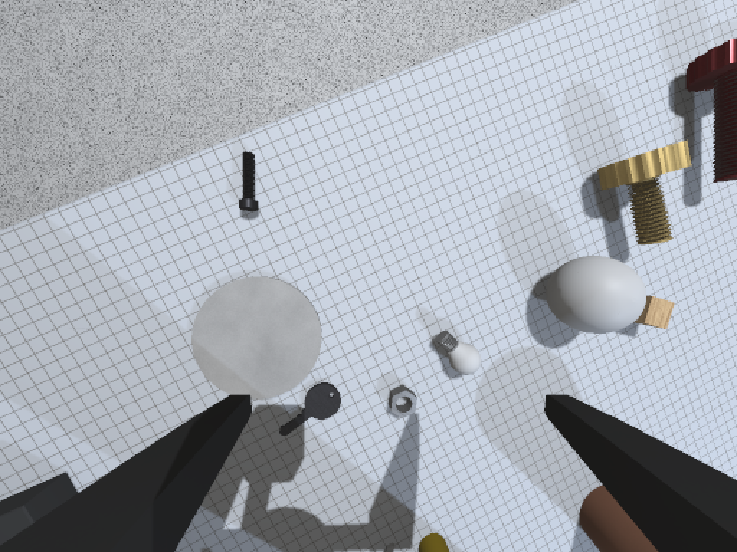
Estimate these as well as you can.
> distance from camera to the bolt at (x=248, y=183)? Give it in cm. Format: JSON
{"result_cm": 18.1}
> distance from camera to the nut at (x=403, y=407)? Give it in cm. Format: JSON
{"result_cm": 21.1}
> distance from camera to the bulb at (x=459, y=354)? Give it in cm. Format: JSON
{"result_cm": 19.8}
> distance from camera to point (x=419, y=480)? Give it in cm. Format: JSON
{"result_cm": 22.1}
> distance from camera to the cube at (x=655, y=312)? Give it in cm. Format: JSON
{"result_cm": 21.5}
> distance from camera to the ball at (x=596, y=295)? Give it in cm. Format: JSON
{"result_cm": 17.6}
